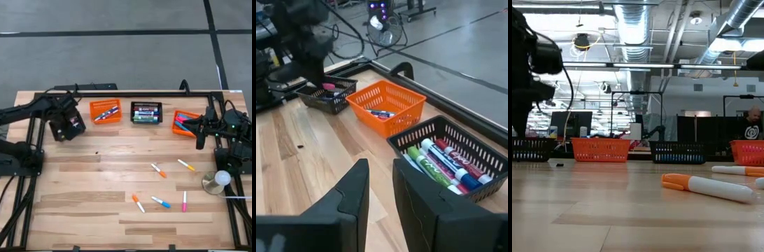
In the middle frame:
Find the depth of the black basket located at column 452, row 157.
Answer:
The depth of the black basket located at column 452, row 157 is 35.8 centimeters.
On which side, left or right, of the fingers is the black basket located at column 452, row 157?
Answer:
To grasp the black basket located at column 452, row 157, the jaws have to slide right.
